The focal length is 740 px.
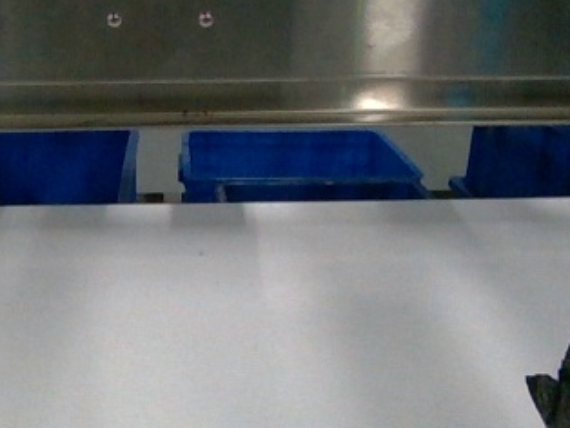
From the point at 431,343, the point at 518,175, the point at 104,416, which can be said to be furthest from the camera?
the point at 518,175

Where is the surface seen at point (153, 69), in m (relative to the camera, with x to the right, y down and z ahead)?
(-0.084, -0.092, 0.467)

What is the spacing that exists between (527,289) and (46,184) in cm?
112.0

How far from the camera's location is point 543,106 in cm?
53.4

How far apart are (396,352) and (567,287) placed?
0.464 ft

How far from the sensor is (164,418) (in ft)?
1.23

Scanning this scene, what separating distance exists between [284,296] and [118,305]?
10.4 cm

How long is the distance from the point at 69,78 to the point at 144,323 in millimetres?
163

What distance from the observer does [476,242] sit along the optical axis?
0.55 meters

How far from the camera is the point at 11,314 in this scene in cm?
43.6

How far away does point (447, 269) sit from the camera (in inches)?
20.31

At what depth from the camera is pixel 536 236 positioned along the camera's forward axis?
0.56m

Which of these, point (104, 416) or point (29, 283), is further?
point (29, 283)

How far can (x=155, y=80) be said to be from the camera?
1.545 feet

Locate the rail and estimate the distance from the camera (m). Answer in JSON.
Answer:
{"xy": [173, 29], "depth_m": 0.456}

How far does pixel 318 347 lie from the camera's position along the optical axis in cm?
43.5

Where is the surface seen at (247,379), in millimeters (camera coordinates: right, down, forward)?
(-21, 91, 406)

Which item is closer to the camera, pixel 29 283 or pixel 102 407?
pixel 102 407
